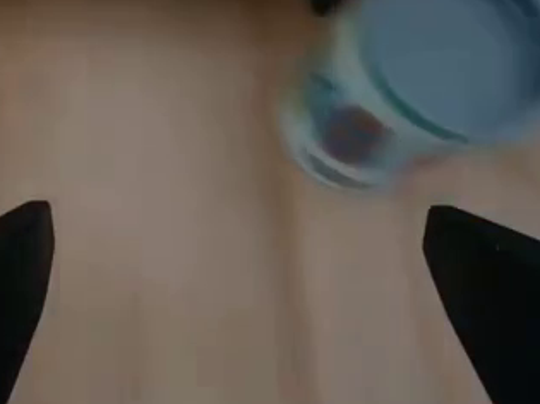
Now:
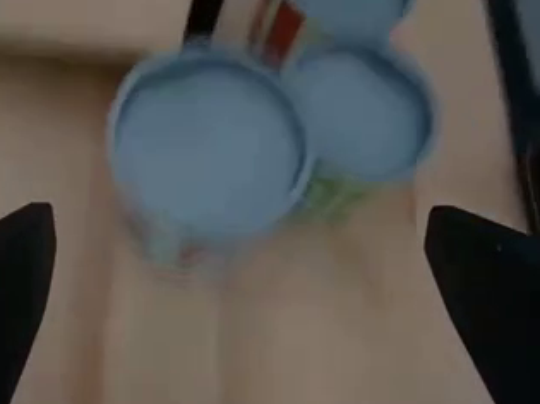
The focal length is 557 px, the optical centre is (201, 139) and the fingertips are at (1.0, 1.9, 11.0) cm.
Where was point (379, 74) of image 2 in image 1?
out of view
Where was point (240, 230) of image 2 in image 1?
[486, 135]
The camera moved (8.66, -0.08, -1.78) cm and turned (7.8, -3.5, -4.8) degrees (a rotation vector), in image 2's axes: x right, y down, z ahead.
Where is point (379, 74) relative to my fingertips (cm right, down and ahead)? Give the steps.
Same point in image 1: out of view, so can't triangulate
Depth by eye ~ 23.5 cm
Right of the camera = (x - centre x) * depth / focal length = (379 - 201) * 23.5 / 557 = 7.5 cm
Down from the camera = (y - centre y) * depth / focal length = (74 - 139) * 23.5 / 557 = -2.7 cm
Offset = (right, down, depth) - fingertips = (7.5, -2.7, 23.5) - (1.0, 1.9, 11.0) = (6.5, -4.6, 12.5) cm
Is that point where the fingertips would close? no
